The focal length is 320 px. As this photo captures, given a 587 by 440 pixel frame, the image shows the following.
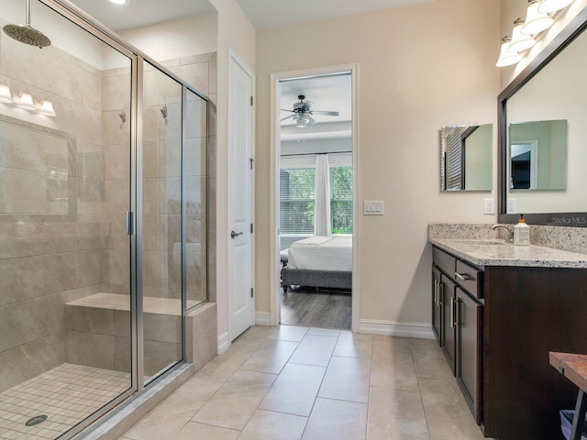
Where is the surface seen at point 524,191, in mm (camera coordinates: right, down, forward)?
(1637, -205, 2250)

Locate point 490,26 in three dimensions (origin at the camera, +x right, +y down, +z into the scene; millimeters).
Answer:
(1636, -1613, 2637)

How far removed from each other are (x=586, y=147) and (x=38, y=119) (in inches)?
128

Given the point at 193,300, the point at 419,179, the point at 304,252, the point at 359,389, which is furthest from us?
the point at 304,252

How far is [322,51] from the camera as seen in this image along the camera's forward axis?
301 centimetres

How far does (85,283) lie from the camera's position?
7.91 ft

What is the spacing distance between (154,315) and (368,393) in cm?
143

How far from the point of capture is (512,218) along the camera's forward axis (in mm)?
2404

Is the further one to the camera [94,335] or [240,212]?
[240,212]

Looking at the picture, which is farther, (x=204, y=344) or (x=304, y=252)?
(x=304, y=252)

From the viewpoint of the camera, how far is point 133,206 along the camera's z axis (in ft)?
6.11

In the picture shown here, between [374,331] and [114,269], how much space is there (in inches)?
87.3

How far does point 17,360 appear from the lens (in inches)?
79.4

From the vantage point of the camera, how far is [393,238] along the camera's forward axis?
285 centimetres

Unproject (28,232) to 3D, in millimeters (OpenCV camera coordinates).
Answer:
(-1741, 81, 2086)

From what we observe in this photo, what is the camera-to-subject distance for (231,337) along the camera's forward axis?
265 cm

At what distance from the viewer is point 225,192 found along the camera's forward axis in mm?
2559

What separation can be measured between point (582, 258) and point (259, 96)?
2.77 m

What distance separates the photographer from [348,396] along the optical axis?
6.16ft

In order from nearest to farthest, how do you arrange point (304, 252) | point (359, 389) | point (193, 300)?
point (359, 389) < point (193, 300) < point (304, 252)

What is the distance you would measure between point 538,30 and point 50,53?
3198 millimetres

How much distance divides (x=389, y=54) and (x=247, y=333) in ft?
9.30

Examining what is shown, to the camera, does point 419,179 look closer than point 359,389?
No
